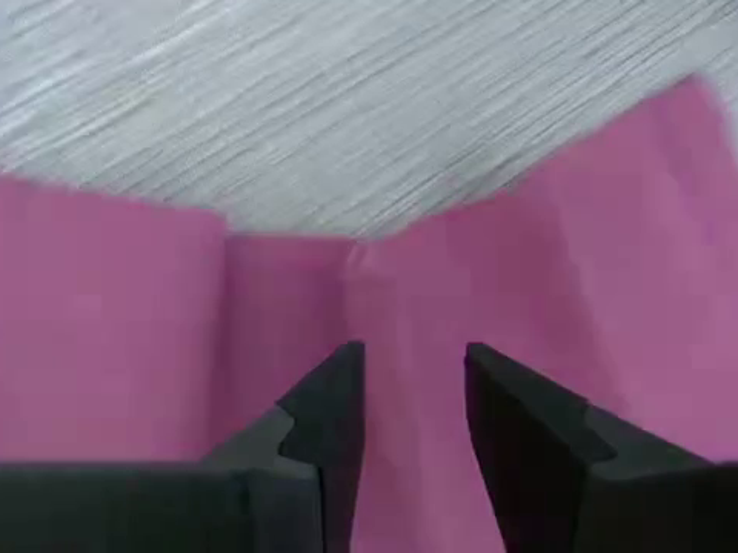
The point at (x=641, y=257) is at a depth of 20 cm.
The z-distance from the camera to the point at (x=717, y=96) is 21 cm.
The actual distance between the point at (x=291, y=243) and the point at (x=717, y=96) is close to 19 cm.
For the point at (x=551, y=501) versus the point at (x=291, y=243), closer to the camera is the point at (x=551, y=501).
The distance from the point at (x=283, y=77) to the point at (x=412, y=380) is 11 cm.
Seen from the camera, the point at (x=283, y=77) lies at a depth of 16 cm.
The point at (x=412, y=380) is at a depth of 17 cm.
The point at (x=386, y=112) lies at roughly 17 cm from the camera.
